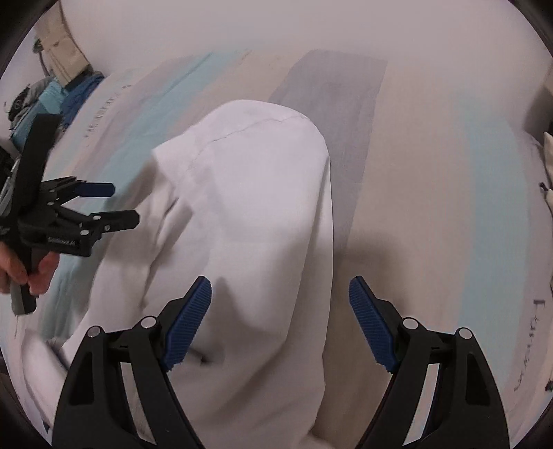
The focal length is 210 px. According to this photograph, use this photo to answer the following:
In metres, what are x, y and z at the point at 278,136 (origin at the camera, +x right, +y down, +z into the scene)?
(-0.002, -0.079, 0.177)

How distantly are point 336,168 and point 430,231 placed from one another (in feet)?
0.353

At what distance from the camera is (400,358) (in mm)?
56

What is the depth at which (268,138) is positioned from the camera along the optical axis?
0.176m

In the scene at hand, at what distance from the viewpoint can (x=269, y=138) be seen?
177 mm

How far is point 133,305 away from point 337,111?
0.305 metres

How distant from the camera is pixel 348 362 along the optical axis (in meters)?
0.129

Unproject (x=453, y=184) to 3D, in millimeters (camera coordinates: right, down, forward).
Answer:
(190, -45, 174)

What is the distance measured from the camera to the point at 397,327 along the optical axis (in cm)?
7.0

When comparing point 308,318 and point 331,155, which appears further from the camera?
point 331,155

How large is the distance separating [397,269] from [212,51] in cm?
56.2

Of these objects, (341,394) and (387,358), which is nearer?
(387,358)

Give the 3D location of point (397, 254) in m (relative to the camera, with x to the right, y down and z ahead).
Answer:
(0.097, 0.024, 0.157)

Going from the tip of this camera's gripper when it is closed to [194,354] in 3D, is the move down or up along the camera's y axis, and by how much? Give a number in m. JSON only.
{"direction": "down", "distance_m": 0.059}

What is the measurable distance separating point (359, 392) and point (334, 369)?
3.1 centimetres

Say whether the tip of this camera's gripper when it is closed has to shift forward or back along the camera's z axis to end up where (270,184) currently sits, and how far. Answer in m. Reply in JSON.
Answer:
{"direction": "forward", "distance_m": 0.033}

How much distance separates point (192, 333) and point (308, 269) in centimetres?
9.7

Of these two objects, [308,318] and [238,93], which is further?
[238,93]

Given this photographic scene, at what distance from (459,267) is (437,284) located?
0.034 m

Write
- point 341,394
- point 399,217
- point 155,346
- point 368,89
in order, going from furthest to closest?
point 368,89
point 399,217
point 341,394
point 155,346

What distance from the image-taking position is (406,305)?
140 mm

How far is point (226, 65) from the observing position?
316 millimetres

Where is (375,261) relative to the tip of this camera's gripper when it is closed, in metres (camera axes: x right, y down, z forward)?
(0.074, -0.008, 0.028)

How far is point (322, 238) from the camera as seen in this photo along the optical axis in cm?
16.5

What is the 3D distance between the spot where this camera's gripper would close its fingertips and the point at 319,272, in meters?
0.038

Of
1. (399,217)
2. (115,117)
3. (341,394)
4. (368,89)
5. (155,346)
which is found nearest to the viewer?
(155,346)

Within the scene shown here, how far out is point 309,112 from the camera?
9.04 inches
